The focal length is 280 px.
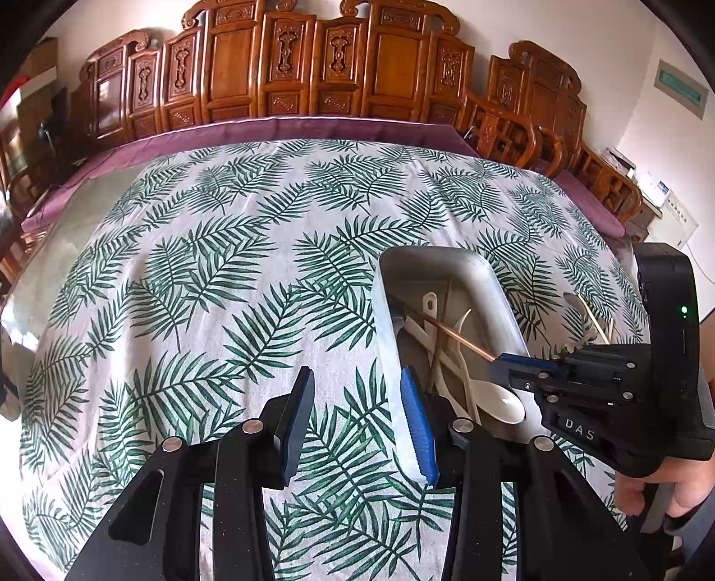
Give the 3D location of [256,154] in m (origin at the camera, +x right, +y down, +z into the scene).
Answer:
(-0.199, -0.272, 0.478)

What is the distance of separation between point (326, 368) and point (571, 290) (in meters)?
0.391

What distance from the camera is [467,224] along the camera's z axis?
0.396m

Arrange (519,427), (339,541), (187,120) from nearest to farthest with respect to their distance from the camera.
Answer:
(339,541) < (519,427) < (187,120)

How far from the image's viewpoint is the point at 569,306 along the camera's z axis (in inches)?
12.63

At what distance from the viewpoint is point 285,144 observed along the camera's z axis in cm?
50.9

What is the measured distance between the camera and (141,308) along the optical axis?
0.242m

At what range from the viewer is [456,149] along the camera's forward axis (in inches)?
35.03

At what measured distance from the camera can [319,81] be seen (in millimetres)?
906

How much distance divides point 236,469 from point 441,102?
1.358m

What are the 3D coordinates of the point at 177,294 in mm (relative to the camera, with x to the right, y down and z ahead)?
(-199, 2, 262)

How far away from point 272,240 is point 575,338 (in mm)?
419

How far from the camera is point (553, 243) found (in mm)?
416

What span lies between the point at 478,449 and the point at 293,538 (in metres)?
0.178

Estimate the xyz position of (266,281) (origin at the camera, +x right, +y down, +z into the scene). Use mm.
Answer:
(-97, -11, 286)

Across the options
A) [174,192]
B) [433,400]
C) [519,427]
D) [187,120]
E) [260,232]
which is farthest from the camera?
[187,120]

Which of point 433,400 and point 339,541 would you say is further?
point 339,541

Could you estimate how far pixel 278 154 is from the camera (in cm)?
47.8

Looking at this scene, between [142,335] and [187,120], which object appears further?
[187,120]

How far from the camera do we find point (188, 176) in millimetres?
417

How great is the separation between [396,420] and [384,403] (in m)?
0.021

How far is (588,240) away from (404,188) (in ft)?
1.470
